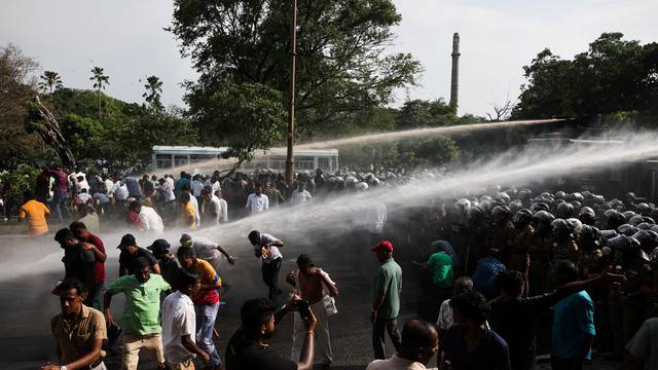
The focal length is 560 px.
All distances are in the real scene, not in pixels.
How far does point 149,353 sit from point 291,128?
13715 millimetres

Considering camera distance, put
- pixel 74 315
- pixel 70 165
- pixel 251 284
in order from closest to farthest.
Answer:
pixel 74 315 → pixel 251 284 → pixel 70 165

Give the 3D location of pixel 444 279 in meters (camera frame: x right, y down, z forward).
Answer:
(1.53, 1.24, 7.45)

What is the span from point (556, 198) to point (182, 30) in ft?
70.9

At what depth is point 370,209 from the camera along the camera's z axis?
1291 cm

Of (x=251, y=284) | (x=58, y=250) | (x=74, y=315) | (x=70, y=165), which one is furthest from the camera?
(x=70, y=165)

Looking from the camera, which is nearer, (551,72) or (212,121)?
(212,121)

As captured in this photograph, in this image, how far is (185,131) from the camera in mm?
28719

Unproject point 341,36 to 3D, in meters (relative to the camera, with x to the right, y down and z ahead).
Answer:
(0.62, -7.21, 27.38)

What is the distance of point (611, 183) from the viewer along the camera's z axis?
57.1ft

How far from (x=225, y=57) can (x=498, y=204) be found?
19653mm

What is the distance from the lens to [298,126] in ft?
94.3

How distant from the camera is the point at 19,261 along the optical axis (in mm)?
12945

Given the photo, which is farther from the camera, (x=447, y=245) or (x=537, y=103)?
(x=537, y=103)

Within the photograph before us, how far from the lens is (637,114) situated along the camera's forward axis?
114 ft

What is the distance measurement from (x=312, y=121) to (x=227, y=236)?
14.9 m

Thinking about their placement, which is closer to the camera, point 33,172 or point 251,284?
point 251,284

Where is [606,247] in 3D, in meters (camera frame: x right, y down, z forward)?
(3.50, 0.79, 7.12)

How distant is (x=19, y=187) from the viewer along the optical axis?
19.5 metres

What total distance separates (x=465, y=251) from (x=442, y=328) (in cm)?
559

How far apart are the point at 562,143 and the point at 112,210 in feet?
49.6

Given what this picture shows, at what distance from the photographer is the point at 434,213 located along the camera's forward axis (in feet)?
41.8

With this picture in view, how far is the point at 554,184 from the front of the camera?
725 inches
